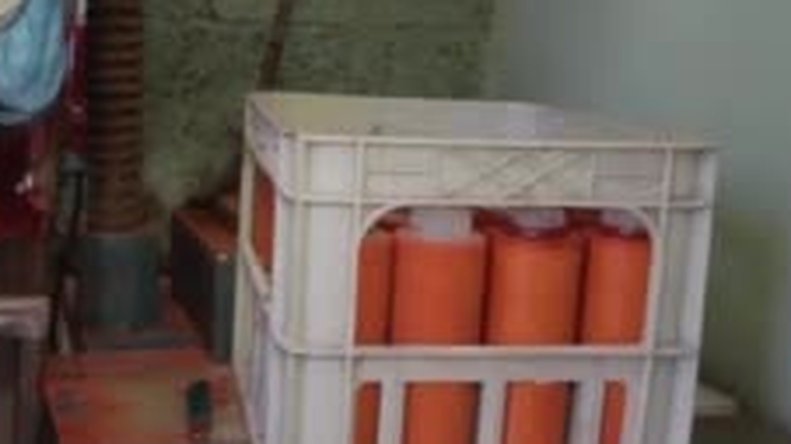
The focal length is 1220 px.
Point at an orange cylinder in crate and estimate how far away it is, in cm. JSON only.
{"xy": [439, 323], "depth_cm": 94.8}
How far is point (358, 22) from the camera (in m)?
1.846
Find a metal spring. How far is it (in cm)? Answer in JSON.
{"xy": [117, 54], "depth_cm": 135.5}
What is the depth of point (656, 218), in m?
0.940
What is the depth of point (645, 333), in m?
0.954
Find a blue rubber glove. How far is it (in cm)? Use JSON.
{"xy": [12, 61], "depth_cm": 106.8}
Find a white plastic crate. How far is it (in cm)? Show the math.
Position in the image: (470, 173)
Endpoints: (239, 263), (698, 358)
Span in pixels = √((698 − 239)² + (358 − 263)²) = 469 px
Actual span ≈ 36.4 cm
Depth = focal length × actual span ÷ span in pixels = 1220 × 36.4 ÷ 469 = 94.7 cm
